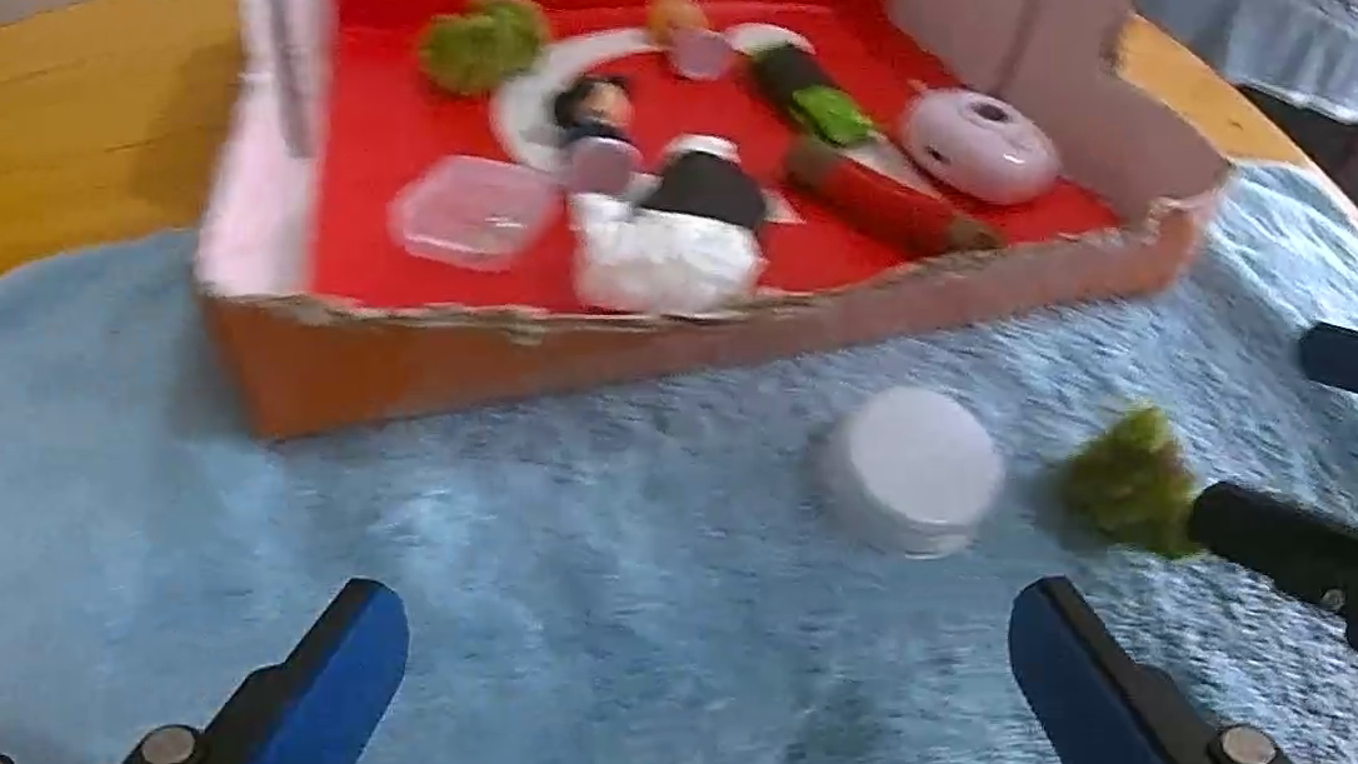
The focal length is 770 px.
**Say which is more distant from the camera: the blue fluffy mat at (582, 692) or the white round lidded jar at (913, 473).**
white round lidded jar

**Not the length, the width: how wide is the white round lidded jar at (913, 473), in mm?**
39

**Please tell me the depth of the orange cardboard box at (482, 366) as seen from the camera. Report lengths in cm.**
14.6

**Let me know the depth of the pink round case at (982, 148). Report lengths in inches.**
9.3

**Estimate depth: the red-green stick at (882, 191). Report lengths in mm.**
221

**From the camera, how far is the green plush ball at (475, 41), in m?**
0.233

